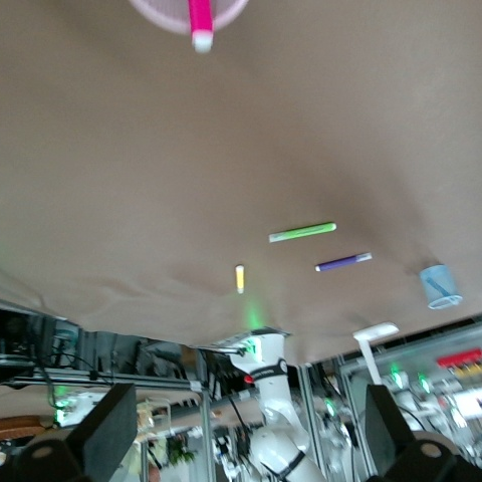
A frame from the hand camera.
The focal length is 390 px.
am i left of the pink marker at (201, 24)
no
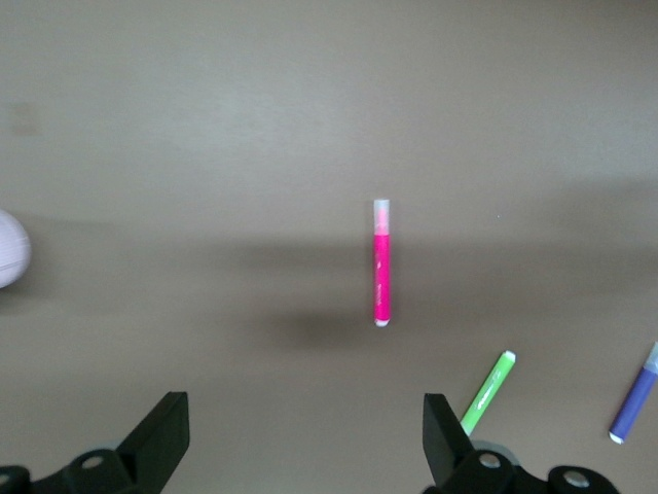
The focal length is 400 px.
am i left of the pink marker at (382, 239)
yes
